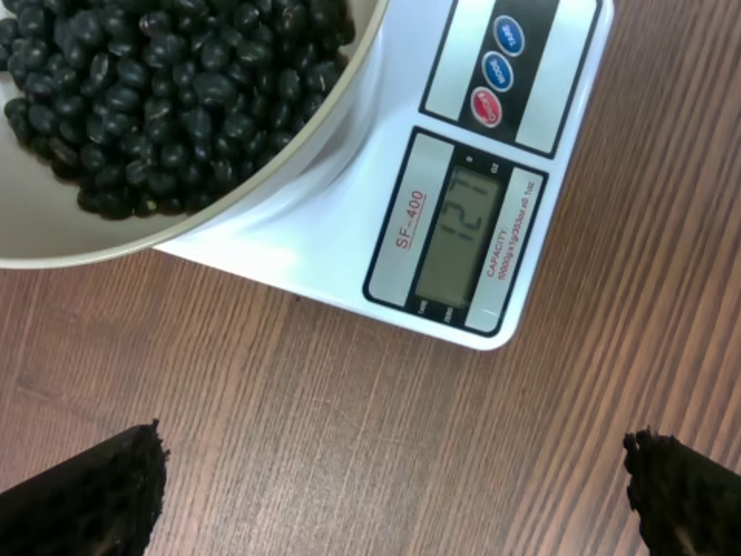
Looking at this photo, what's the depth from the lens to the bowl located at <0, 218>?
The depth is 5.5 inches.
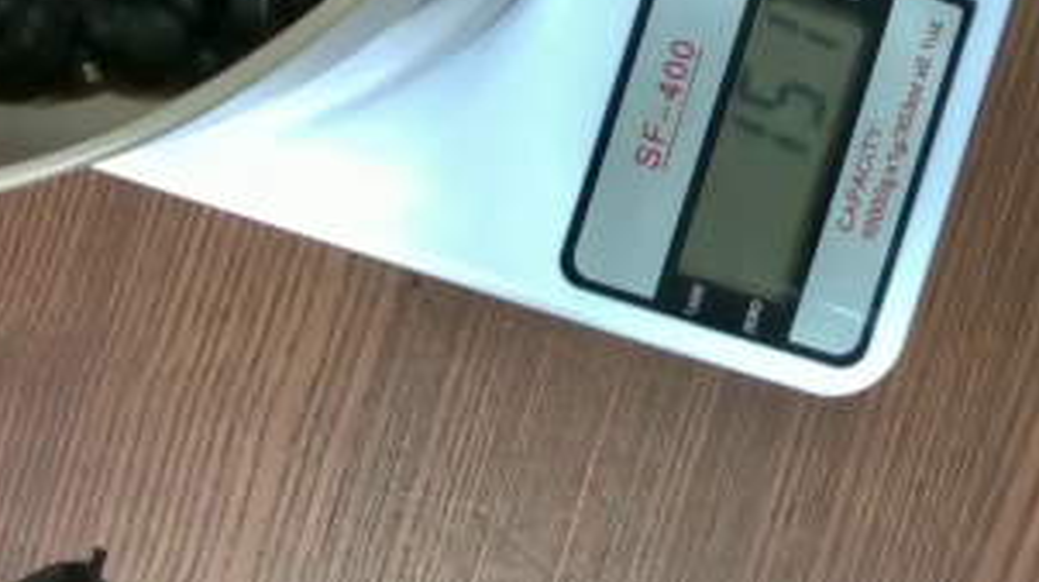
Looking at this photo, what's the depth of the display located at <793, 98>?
The depth is 7.5 inches.
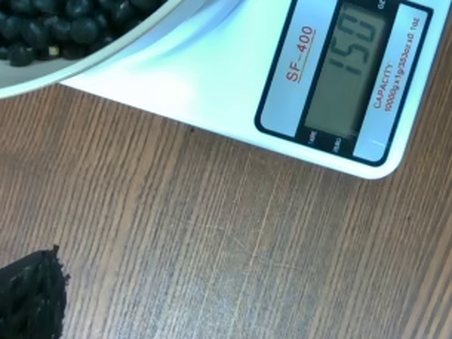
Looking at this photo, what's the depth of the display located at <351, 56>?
The depth is 7.5 inches.
